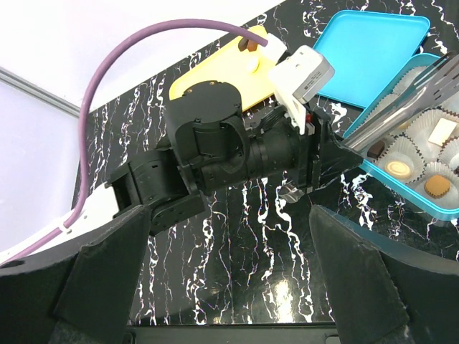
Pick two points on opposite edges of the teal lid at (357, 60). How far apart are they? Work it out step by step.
True size: about 18.9 cm
Endpoints: (333, 98), (387, 14)
Size in the image = sqrt((387 - 333)^2 + (98 - 14)^2) = 100 px
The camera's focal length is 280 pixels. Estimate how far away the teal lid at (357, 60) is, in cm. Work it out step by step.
Depth = focal length * true size / size in the image = 280 * 18.9 / 100 = 52.9 cm
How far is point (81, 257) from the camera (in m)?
0.08
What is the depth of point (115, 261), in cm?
10.5
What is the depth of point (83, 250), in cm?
8.5
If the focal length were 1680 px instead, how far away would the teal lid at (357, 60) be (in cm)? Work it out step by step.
Depth = focal length * true size / size in the image = 1680 * 18.9 / 100 = 317.5 cm
